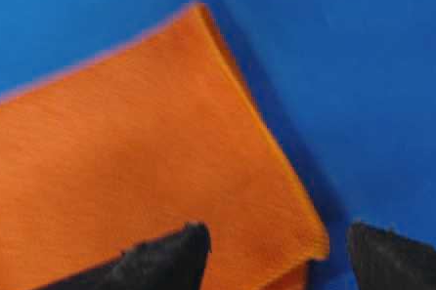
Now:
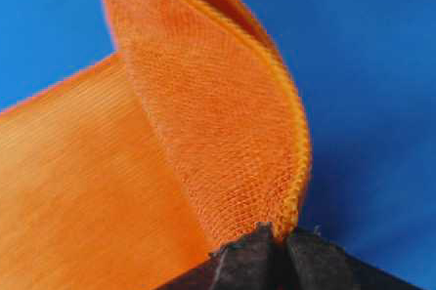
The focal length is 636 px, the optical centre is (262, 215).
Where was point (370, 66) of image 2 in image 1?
[283, 116]
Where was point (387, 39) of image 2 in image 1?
[300, 90]
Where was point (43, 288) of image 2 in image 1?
out of view
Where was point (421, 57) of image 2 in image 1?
[333, 107]
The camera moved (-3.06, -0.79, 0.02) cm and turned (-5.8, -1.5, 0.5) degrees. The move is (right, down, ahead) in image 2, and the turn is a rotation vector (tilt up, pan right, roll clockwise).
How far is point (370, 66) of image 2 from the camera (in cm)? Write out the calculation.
In image 1: (283, 116)
Lens distortion: small
Corrected for the turn = (283, 116) rotated by (5.8, 1.5, -0.5) degrees = (299, 48)
Parallax in x = 299 - 370 = -71 px
Pixels from centre = 299 - 262 = 37 px
Depth = (focal length × move right - pixels from centre × move ahead) / parallax = (636 × (-3.06) - 37 × 0.02) / (-71) = (-1946.16 - 0.74) / (-71) = -1946.9 / (-71) = 27.4 cm
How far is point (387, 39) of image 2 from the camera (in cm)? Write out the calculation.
In image 1: (300, 90)
Lens distortion: small
Corrected for the turn = (300, 90) rotated by (5.8, 1.5, -0.5) degrees = (317, 21)
Parallax in x = 317 - 387 = -70 px
Pixels from centre = 317 - 262 = 55 px
Depth = (focal length × move right - pixels from centre × move ahead) / parallax = (636 × (-3.06) - 55 × 0.02) / (-70) = (-1946.16 - 1.1) / (-70) = -1947.26 / (-70) = 27.8 cm
